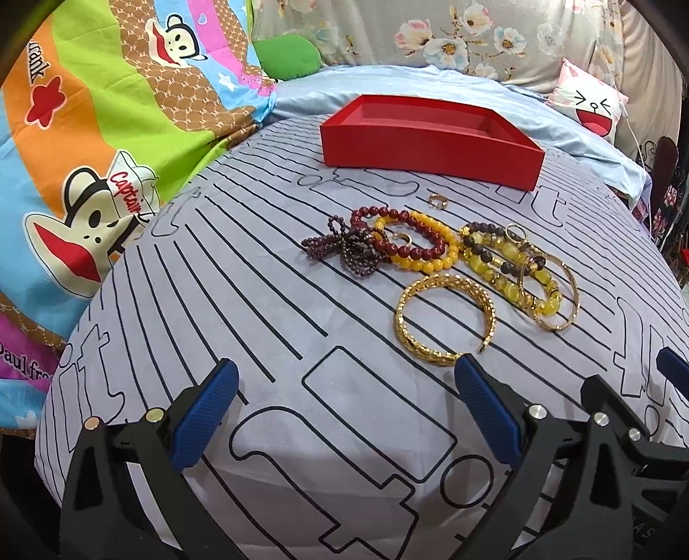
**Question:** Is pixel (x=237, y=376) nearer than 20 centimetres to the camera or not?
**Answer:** Yep

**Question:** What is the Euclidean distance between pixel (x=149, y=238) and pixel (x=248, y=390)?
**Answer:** The real-world distance between pixel (x=149, y=238) and pixel (x=248, y=390) is approximately 20.5 centimetres.

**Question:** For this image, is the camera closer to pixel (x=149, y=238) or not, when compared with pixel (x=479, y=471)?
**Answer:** Nope

